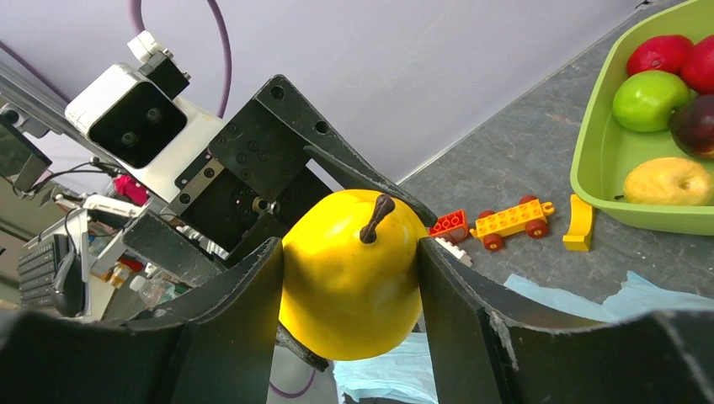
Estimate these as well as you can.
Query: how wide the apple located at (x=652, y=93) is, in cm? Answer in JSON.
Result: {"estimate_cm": 6.9}
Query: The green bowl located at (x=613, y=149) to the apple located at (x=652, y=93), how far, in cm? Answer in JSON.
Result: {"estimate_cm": 8.1}
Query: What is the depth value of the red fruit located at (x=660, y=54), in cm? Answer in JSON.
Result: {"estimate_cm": 48.6}
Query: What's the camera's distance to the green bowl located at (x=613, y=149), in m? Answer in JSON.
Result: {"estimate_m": 0.500}
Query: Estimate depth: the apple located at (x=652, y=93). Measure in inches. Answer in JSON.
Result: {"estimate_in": 17.8}
